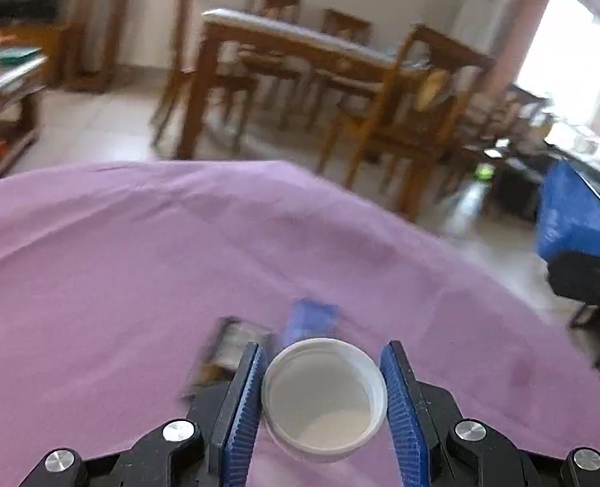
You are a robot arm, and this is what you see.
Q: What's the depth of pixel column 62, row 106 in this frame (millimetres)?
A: Maybe 2175 millimetres.
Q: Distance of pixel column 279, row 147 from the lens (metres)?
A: Approximately 2.435 metres.
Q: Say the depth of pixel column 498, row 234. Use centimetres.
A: 243.9 centimetres or so.
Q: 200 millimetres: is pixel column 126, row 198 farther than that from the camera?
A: Yes.
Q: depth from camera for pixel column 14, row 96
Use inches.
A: Maybe 52.1 inches.
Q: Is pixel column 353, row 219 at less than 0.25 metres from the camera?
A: No.
